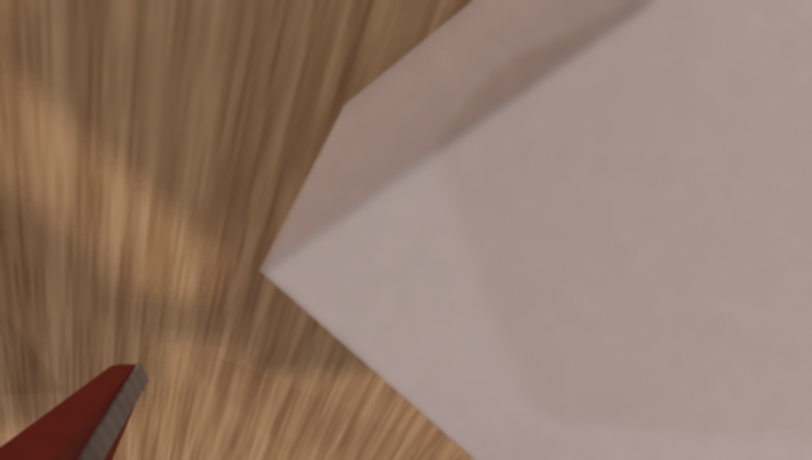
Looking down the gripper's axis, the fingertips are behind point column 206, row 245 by 1.2 centimeters.
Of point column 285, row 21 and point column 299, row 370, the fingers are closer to point column 299, row 370.
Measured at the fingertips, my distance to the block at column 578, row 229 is 8.1 centimeters.
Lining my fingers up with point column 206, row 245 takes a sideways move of 3.2 centimeters to the left.
